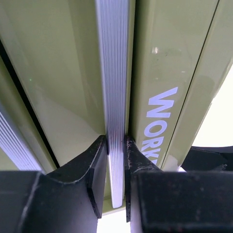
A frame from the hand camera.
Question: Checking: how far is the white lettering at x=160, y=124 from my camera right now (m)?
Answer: 0.123 meters

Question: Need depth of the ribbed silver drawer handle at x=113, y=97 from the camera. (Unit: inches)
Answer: 4.2 inches

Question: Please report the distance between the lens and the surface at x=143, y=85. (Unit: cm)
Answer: 9.8 centimeters

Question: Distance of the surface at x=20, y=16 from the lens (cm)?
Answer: 7.6 centimeters

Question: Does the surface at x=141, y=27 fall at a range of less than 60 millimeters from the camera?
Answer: No

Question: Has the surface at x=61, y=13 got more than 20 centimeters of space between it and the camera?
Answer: No

